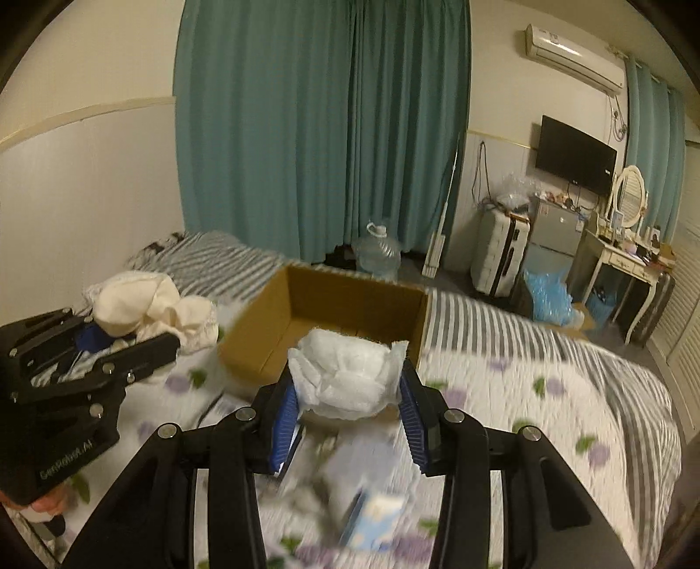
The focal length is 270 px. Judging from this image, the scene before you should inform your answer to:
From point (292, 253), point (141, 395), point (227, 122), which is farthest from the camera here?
point (292, 253)

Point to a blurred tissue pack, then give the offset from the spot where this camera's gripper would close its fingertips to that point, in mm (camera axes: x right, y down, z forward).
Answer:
(376, 521), offset (26, 188, 65)

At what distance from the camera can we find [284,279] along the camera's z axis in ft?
1.337

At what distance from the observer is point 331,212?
78.37 inches

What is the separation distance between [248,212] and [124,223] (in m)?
0.665

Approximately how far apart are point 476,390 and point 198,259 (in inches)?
26.16

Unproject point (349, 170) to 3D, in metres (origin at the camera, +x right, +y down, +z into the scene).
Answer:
(0.004, -0.994, 2.023)

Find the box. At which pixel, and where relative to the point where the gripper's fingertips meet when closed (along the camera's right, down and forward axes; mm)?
(258, 337), offset (-128, 25, 233)

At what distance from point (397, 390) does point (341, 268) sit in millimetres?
1805

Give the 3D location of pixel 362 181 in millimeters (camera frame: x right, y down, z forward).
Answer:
(112, -925, 2092)

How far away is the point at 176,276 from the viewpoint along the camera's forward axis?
50.1 centimetres

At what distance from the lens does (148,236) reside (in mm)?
644

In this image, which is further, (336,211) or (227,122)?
(336,211)

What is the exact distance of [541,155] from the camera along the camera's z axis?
4.549ft

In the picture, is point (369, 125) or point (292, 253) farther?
point (369, 125)

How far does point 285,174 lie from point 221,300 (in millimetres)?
1082

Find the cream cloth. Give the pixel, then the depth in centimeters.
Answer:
(149, 307), 11.2 centimeters

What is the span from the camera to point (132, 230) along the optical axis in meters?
0.575

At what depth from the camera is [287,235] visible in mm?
1528

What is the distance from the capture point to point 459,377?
0.374 m
